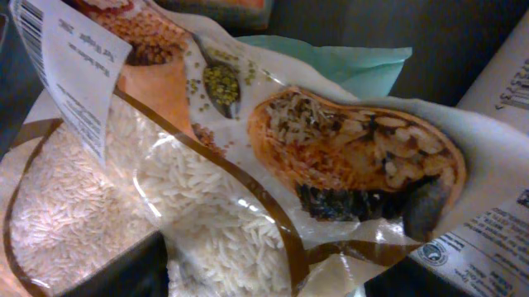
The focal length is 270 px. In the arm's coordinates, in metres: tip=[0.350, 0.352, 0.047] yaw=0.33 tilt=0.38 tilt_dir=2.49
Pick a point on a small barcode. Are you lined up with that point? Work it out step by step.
Small barcode: pixel (30, 16)
Spot straight below the gripper: (262, 243)
Offset right in the picture ~ -0.061 m
Offset up in the picture ~ 0.073 m
Picture right, in the arm's axes = (cos(yaw), sin(yaw)) = (cos(0.33), sin(0.33)) = (0.946, 0.324)
Picture up, in the arm's axes = (-sin(yaw), cos(yaw)) = (-0.324, 0.946)
Move = offset right * picture right + offset up * picture up = -0.061 * (0.946, 0.324) + 0.073 * (-0.324, 0.946) = (-0.081, 0.049) m
Goal = tip + move = (0.350, 0.352) + (-0.081, 0.049) = (0.269, 0.401) m
Length of the move = sqrt((-0.081)**2 + 0.049**2) = 0.095 m
Lined up (within 0.02 m)? 0.095 >= 0.02, so no
